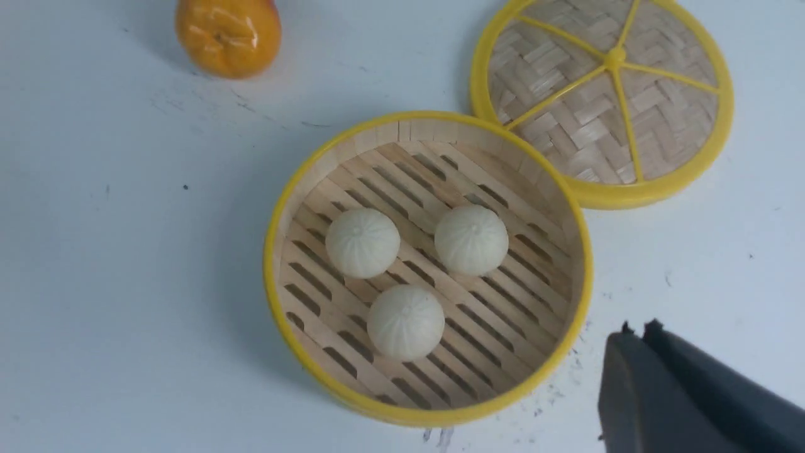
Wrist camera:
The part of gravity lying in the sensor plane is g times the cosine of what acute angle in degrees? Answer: roughly 69 degrees
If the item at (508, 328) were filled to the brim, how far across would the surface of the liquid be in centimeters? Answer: roughly 20.9 cm
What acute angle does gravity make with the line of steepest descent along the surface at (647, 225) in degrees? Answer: roughly 90 degrees
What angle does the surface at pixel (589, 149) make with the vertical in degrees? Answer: roughly 75 degrees
